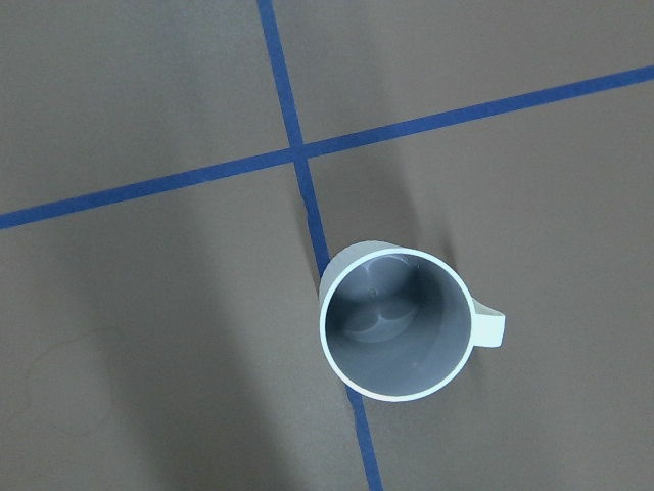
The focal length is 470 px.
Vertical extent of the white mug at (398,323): 9.8cm.
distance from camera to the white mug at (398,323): 34.5cm.
